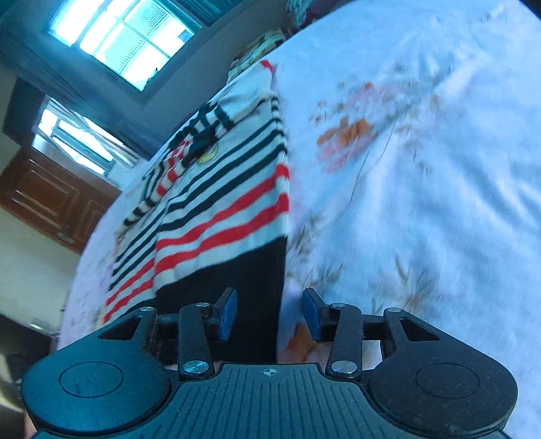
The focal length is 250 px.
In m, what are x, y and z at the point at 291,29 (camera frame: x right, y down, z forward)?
(0.133, -1.341, 1.253)

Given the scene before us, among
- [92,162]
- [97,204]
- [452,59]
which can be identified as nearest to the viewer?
[452,59]

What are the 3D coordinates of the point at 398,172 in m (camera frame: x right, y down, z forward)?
(0.103, -0.049, 0.181)

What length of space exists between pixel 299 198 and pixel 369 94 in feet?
0.51

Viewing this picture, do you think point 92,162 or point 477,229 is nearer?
point 477,229

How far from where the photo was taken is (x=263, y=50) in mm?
1103

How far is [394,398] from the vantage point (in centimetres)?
4.2

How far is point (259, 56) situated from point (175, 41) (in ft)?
3.54

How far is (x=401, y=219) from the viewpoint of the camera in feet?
0.54

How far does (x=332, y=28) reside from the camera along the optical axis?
410 millimetres

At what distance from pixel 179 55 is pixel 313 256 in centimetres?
209.7

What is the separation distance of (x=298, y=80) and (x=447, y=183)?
0.32m

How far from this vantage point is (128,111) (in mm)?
1749

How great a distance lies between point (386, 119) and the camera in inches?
8.43

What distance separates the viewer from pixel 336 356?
62mm

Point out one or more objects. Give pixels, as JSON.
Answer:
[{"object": "brown wooden door", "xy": [50, 199]}, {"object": "window", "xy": [128, 37]}]

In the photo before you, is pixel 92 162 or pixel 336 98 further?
pixel 92 162

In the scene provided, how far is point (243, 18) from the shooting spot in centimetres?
136.1
